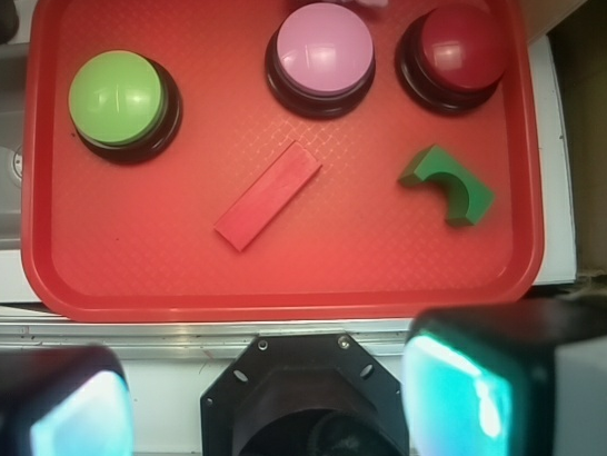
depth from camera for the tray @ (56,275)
It's 265 mm away.
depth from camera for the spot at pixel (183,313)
It's 267 mm away.
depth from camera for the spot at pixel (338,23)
It's 266 mm away.
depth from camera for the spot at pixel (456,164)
It's 281 mm away.
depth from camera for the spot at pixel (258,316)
It's 273 mm away.
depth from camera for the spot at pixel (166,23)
It's 290 mm away.
